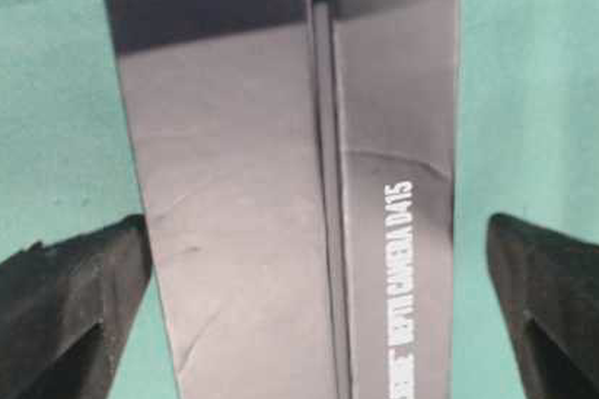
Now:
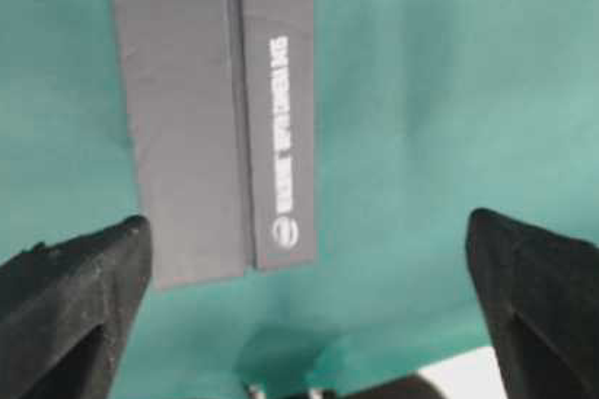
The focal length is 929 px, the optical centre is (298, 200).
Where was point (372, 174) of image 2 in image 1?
hidden
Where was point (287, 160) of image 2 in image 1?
[407, 361]
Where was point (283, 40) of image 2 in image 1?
[405, 185]
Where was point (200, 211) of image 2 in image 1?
out of view
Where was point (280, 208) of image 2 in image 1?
out of view
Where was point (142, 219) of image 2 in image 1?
on the gripper
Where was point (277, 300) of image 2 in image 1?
out of view
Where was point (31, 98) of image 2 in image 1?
[54, 216]
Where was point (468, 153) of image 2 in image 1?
out of view
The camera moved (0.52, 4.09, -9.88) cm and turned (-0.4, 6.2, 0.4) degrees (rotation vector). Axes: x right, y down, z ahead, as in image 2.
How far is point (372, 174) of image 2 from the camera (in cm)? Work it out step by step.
In image 1: hidden, so can't triangulate
Depth by eye ≈ 40.2 cm
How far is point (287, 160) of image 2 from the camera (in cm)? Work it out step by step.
In image 1: (407, 361)
Lens distortion: small
Corrected for the turn = (407, 361) rotated by (0.4, -6.2, -0.4) degrees = (307, 353)
Shift in y = 353 - 160 = 193 px
Pixels from centre = 353 - 200 = 153 px
Depth = (focal length × move down - pixels from centre × move ahead) / shift = (929 × 4.09 - 153 × (-9.88)) / 193 = (3799.61 - (-1511.64)) / 193 = 5311.25 / 193 = 27.5 cm
